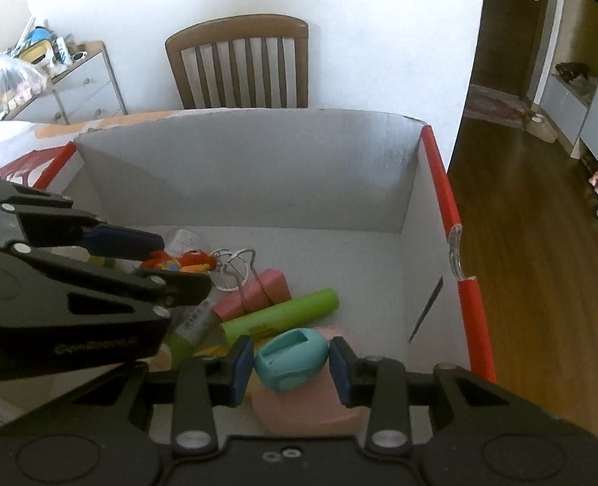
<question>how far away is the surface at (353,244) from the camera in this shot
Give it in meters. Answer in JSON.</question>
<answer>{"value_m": 0.270}</answer>
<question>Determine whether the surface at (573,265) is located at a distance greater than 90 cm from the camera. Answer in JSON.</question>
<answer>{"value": true}</answer>
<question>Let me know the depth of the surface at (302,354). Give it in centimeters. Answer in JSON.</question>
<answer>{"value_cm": 13.1}</answer>
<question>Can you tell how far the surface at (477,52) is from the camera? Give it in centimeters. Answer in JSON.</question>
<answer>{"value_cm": 198.1}</answer>
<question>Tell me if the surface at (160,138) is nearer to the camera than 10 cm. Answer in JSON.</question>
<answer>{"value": false}</answer>
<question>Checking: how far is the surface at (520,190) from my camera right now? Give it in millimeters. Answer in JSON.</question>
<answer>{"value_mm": 1469}</answer>
